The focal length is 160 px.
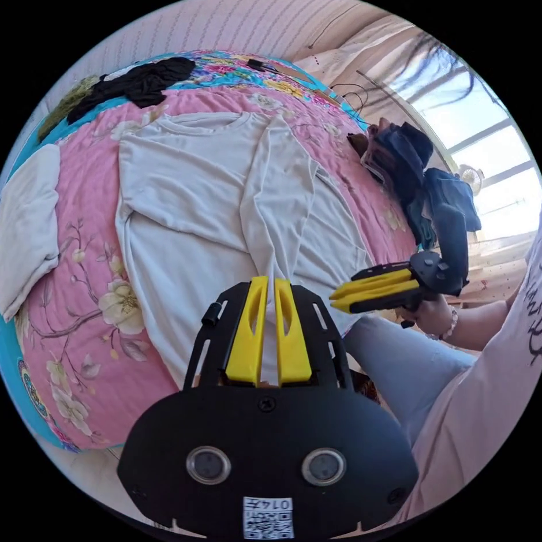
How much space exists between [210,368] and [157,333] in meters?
0.16

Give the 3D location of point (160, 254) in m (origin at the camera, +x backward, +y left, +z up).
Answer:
(-0.192, 0.151, 0.023)

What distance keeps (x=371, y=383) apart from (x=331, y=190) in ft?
1.76

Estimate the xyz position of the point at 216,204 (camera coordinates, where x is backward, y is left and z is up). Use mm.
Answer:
(-238, 87, 105)

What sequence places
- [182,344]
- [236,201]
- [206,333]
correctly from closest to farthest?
1. [206,333]
2. [182,344]
3. [236,201]

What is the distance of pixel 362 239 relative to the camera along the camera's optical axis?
33.4 centimetres

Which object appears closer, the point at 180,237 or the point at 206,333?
the point at 206,333

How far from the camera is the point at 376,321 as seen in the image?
39.4 centimetres

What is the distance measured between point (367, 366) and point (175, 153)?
2.188ft

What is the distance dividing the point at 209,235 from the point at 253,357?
19.2 cm

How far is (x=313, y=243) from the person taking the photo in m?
0.28

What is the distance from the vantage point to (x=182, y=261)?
0.20 meters

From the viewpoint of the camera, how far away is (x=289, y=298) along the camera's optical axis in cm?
9.8

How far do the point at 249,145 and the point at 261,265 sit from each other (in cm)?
27.5

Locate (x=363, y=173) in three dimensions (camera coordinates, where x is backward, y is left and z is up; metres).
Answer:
(-0.435, -0.307, 0.331)

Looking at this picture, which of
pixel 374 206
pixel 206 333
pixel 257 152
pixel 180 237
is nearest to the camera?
pixel 206 333

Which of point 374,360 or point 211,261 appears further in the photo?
point 374,360

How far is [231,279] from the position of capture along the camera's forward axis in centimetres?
22.0

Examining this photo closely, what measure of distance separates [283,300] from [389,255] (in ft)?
1.42

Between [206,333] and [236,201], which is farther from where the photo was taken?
[236,201]

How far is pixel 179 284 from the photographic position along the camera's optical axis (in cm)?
19.3

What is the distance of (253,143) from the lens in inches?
11.67

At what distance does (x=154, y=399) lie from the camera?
149 millimetres
